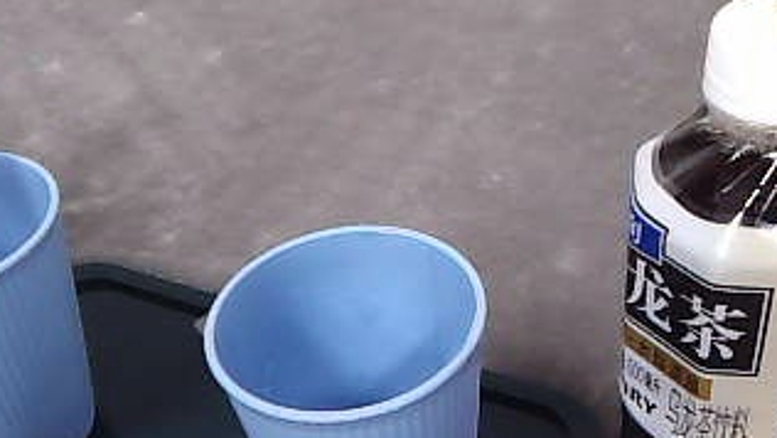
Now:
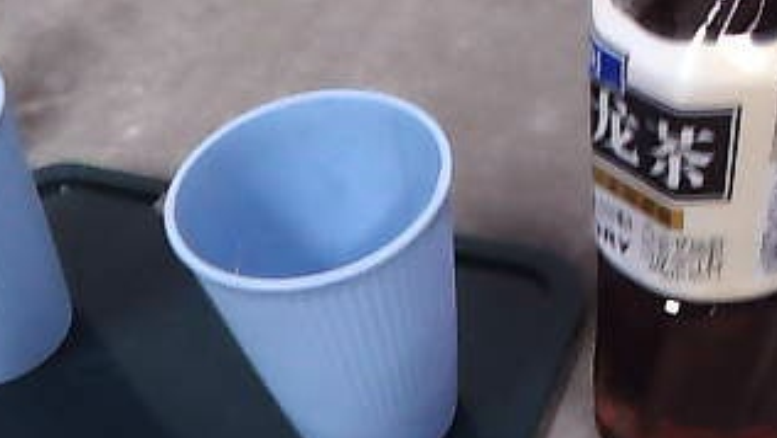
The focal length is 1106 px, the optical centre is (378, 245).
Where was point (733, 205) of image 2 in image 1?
[760, 380]
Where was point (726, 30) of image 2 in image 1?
[763, 216]
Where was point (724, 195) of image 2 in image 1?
[751, 370]
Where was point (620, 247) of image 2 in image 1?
[646, 407]
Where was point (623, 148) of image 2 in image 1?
[656, 314]
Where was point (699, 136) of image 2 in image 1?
[732, 312]
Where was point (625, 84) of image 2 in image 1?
[663, 255]
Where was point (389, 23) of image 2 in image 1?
[424, 152]
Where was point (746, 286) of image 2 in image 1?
out of view
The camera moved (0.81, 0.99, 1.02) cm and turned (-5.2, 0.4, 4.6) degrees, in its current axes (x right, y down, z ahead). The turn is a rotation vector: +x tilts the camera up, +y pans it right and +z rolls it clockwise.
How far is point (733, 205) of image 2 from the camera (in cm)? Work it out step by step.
Same point in image 1: (760, 380)
Lens distortion: small
With the camera's turn undone = (760, 380) rotated by (5.2, -0.4, -4.6) degrees = (755, 248)
Disparity in y = 248 − 205 = 43 px
Pixels from centre = 248 − 245 = 3 px
Depth = (focal length × move down − pixels from centre × move ahead) / disparity = (1106 × 0.99 − 3 × 1.02) / 43 = (1094.94 − 3.06) / 43 = 1091.88 / 43 = 25.4 cm
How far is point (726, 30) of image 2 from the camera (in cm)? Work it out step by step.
Same point in image 1: (763, 216)
Lens distortion: small
With the camera's turn undone = (763, 216) rotated by (5.2, -0.4, -4.6) degrees = (750, 85)
Disparity in y = 85 − 30 = 55 px
Pixels from centre = 85 − 245 = -160 px
Depth = (focal length × move down − pixels from centre × move ahead) / disparity = (1106 × 0.99 − (-160) × 1.02) / 55 = (1094.94 − (-163.2)) / 55 = 1258.14 / 55 = 22.9 cm
